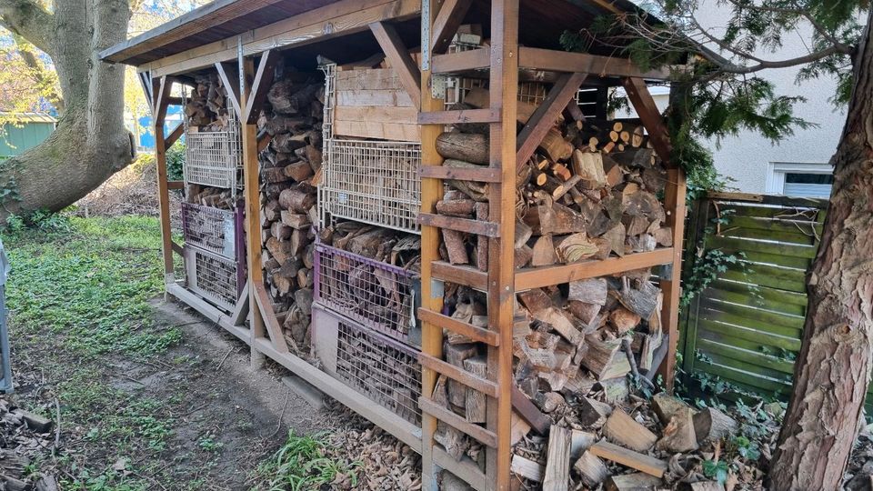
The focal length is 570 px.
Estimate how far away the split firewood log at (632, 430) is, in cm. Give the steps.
Endpoints: (607, 417), (650, 450)
Physical size: about 27.1 cm
Apparent size = sqrt((650 - 607)^2 + (450 - 417)^2) = 54 px
Distance = focal length * physical size / apparent size = 570 * 27.1 / 54 = 286.1 cm
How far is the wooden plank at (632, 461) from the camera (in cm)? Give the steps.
Endpoints: (592, 444), (665, 471)
Physical size: about 37.5 cm
Apparent size = sqrt((665 - 592)^2 + (471 - 444)^2) = 78 px
Distance = focal length * physical size / apparent size = 570 * 37.5 / 78 = 274.0 cm
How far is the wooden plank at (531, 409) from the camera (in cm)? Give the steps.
Endpoints: (511, 394), (548, 430)
Physical size: about 26.2 cm
Apparent size = sqrt((548 - 511)^2 + (430 - 394)^2) = 52 px
Distance = focal length * physical size / apparent size = 570 * 26.2 / 52 = 287.2 cm
